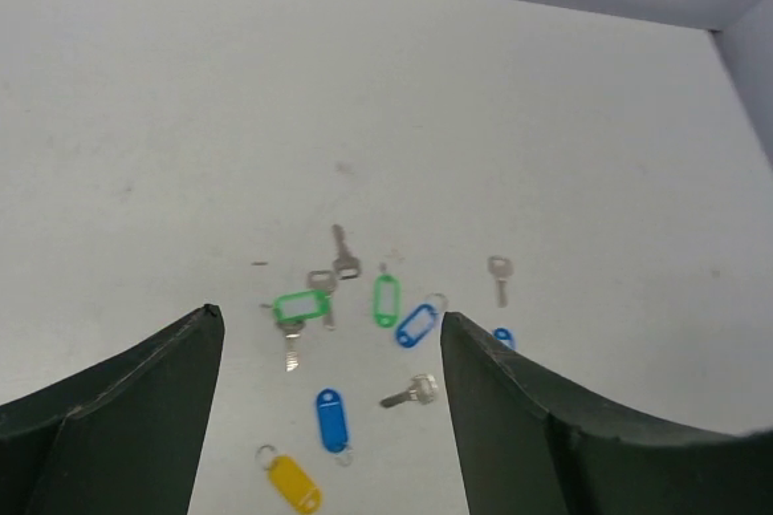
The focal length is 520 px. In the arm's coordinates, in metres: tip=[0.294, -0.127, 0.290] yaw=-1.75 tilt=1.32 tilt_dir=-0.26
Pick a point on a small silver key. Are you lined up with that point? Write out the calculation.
Small silver key: pixel (423, 390)
Where the gripper would land if lowered straight down: (228, 424)
Gap right in the picture ~ 0.160 m
Gap up in the picture ~ 0.036 m
Picture right, in the arm's axes = (cos(yaw), sin(yaw)) = (cos(-1.75), sin(-1.75)) = (-0.178, -0.984)
Picture up, in the arm's axes = (-sin(yaw), cos(yaw)) = (0.984, -0.178)
Move = gap right * picture right + gap up * picture up = 0.160 * (-0.178, -0.984) + 0.036 * (0.984, -0.178) = (0.007, -0.164) m
New position = tip + move = (0.294, -0.127) + (0.007, -0.164) = (0.301, -0.291) m
Length of the move = sqrt(0.007**2 + (-0.164)**2) = 0.164 m
Lined up (within 0.02 m)? 0.164 >= 0.02, so no
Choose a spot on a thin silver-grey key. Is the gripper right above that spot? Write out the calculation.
Thin silver-grey key: pixel (320, 280)
Where the gripper would land if lowered straight down: (228, 424)
Gap right in the picture ~ 0.065 m
Gap up in the picture ~ 0.124 m
Picture right, in the arm's axes = (cos(yaw), sin(yaw)) = (cos(-1.75), sin(-1.75)) = (-0.178, -0.984)
Picture up, in the arm's axes = (-sin(yaw), cos(yaw)) = (0.984, -0.178)
Move = gap right * picture right + gap up * picture up = 0.065 * (-0.178, -0.984) + 0.124 * (0.984, -0.178) = (0.110, -0.086) m
New position = tip + move = (0.294, -0.127) + (0.110, -0.086) = (0.404, -0.213) m
Length of the move = sqrt(0.110**2 + (-0.086)**2) = 0.140 m
Lined up (within 0.02 m)? 0.140 >= 0.02, so no
